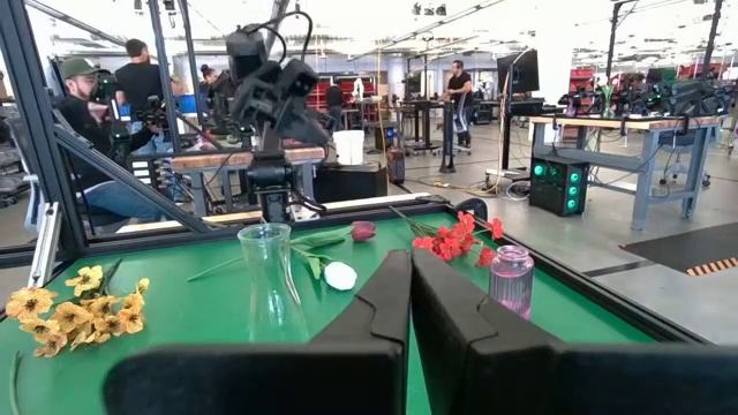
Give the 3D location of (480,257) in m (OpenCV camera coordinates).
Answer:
(0.176, 0.082, 0.587)

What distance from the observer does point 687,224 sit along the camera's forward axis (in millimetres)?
2917

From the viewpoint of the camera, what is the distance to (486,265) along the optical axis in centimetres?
57.0

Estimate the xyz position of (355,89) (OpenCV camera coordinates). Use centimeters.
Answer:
(-18.2, -160.5, 512.3)

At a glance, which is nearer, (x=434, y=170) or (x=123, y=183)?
(x=123, y=183)

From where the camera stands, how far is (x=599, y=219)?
10.407 feet

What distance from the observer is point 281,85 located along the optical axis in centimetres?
58.2

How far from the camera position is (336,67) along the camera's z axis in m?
5.131

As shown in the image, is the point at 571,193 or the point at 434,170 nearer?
the point at 571,193

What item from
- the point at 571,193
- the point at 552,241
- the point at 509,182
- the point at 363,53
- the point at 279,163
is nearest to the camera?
the point at 279,163

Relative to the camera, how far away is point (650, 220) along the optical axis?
10.013 ft

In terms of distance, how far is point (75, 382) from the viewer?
36.2 cm

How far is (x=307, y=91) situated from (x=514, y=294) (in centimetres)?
42.7

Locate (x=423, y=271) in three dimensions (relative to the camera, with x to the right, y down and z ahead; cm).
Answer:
(1.3, 1.5, 8.7)

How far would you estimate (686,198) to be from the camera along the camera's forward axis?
310.0cm

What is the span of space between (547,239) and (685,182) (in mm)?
1525

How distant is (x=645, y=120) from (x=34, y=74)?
335.8 cm

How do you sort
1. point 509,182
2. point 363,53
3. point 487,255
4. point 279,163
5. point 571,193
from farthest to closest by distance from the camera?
point 363,53
point 509,182
point 571,193
point 279,163
point 487,255

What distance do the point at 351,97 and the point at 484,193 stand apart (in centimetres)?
232.9

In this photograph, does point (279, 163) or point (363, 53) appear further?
point (363, 53)

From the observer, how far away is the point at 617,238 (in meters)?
2.775

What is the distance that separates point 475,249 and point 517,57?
3.550 meters

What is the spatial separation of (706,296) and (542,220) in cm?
136.3
